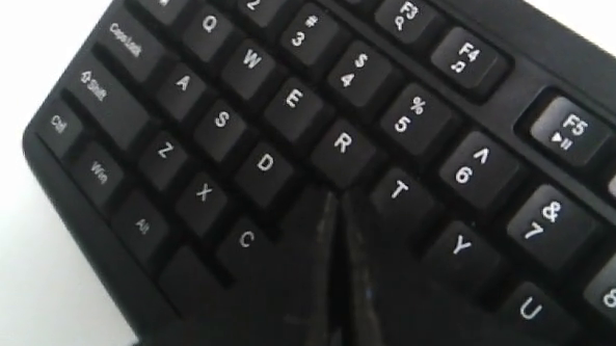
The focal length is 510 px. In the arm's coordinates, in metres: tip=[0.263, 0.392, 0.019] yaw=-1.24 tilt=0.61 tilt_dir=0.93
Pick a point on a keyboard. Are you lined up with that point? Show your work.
Keyboard: pixel (289, 45)
Going straight down, the gripper lands at: (352, 248)
Gap right in the image: about -0.019 m
Gap up in the image: about 0.054 m
Image right, in the arm's axes = (cos(yaw), sin(yaw)) = (cos(-1.24), sin(-1.24)) = (0.325, -0.946)
Image up, in the arm's axes = (-sin(yaw), cos(yaw)) = (0.946, 0.325)
Move = gap right * image right + gap up * image up = -0.019 * (0.325, -0.946) + 0.054 * (0.946, 0.325) = (0.045, 0.036) m
Target = tip + move = (0.263, 0.392) + (0.045, 0.036) = (0.308, 0.428) m
Distance to move = sqrt(0.045^2 + 0.036^2) = 0.058 m
Lined up (within 0.02 m)? 0.058 >= 0.02, so no
